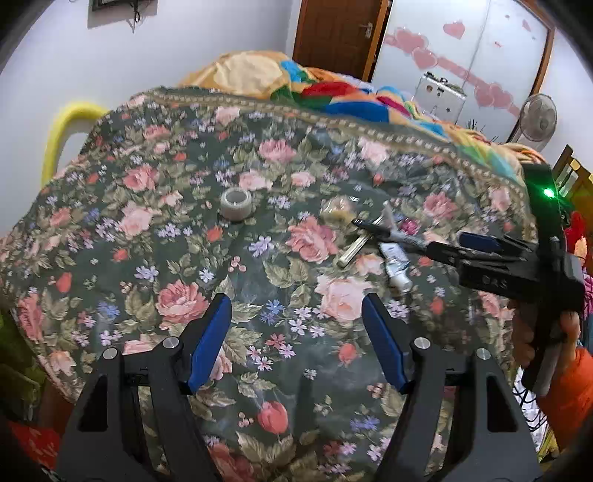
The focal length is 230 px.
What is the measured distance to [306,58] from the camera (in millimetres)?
1946

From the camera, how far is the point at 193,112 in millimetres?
371

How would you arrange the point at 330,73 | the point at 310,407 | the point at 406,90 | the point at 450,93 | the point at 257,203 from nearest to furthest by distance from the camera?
the point at 310,407 < the point at 257,203 < the point at 330,73 < the point at 450,93 < the point at 406,90

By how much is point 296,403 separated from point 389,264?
0.554ft

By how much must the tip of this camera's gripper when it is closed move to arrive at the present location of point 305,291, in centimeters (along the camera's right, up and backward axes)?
(0.8, -1.4, -8.1)

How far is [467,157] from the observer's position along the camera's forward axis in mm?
327

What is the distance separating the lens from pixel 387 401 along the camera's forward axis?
0.151m

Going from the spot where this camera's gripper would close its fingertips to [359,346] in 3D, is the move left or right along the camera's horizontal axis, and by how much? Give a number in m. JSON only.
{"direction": "right", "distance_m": 0.056}

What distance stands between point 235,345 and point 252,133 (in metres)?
0.312

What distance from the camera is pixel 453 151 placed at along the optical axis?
324 mm

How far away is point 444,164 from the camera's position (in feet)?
1.033

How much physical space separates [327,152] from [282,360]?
29.1 centimetres

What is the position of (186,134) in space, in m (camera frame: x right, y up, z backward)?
(-0.202, 0.190, -0.347)

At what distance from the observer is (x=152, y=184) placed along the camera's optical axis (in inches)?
10.58

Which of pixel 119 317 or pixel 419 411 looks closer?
pixel 419 411

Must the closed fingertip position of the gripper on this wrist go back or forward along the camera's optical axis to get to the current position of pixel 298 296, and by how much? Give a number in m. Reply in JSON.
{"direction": "forward", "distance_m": 0.078}

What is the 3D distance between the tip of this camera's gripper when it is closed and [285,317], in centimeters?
7.2

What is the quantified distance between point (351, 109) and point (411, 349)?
44.9cm

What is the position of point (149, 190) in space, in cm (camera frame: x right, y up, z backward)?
(-20.6, 6.8, -26.4)

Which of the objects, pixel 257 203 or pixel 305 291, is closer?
pixel 305 291

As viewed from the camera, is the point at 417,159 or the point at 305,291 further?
the point at 417,159

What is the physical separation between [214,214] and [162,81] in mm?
1233

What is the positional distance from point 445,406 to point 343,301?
164 millimetres

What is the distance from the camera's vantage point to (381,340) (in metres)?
0.088

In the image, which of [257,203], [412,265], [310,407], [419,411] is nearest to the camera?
[419,411]

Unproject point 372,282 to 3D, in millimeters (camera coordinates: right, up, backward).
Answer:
(79, -45, -227)

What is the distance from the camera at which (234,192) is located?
258 mm
